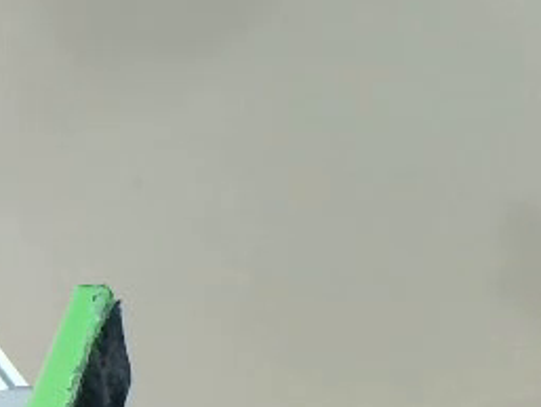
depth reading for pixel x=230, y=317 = 38.5cm
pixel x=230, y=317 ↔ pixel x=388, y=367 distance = 8.3cm
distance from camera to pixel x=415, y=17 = 37.2cm
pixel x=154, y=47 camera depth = 39.2cm
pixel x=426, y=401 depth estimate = 37.1cm
